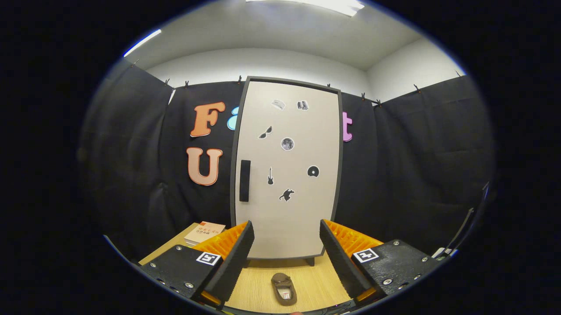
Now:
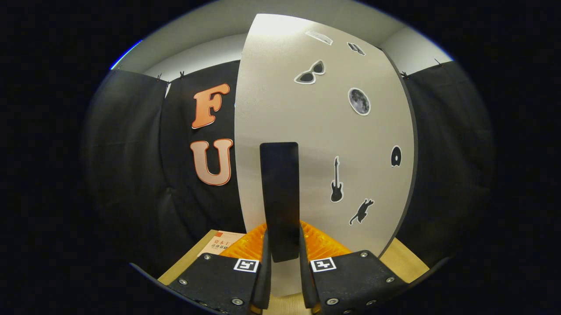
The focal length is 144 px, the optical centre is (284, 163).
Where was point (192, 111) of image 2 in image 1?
[192, 121]
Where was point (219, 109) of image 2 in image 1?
[214, 124]
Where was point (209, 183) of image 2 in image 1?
[198, 183]
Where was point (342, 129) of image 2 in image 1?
[278, 157]
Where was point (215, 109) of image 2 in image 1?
[211, 123]
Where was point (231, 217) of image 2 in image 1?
[212, 214]
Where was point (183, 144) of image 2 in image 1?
[180, 147]
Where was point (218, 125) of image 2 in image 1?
[212, 137]
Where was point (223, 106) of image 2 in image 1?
[218, 122]
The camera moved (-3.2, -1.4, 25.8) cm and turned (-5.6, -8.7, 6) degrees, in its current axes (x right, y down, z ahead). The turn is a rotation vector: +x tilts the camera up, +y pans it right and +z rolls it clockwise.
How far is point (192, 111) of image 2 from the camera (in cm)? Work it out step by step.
Match in image 1: (192, 121)
Lens distortion: too large to triangulate
Depth: about 72.6 cm
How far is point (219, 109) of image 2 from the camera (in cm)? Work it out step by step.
Match in image 1: (214, 124)
Lens distortion: too large to triangulate
Depth: about 71.2 cm
